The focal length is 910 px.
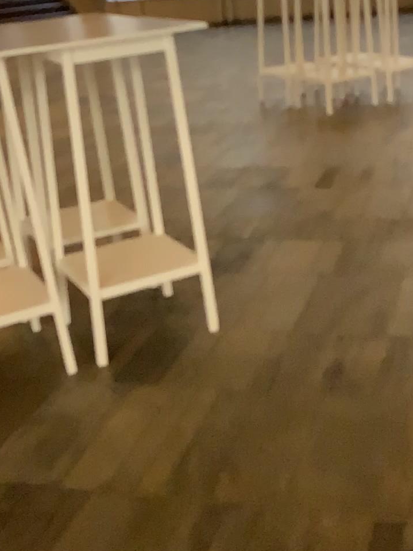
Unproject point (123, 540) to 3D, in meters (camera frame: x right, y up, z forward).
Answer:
(-0.21, -0.68, 2.40)

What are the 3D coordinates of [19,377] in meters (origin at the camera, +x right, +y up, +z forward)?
(-0.67, -0.36, 3.30)

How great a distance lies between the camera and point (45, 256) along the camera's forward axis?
348 centimetres

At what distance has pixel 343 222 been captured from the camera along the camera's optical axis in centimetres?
464

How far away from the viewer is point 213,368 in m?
3.25

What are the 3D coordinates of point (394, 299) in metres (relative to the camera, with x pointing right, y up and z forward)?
(0.76, -0.10, 3.66)

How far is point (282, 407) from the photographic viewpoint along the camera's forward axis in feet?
9.71

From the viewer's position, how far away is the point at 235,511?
2.47 metres

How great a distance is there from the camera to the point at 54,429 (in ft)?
9.70

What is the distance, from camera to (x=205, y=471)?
2659 mm

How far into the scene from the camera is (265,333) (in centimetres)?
349

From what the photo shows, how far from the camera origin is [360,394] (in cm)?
298
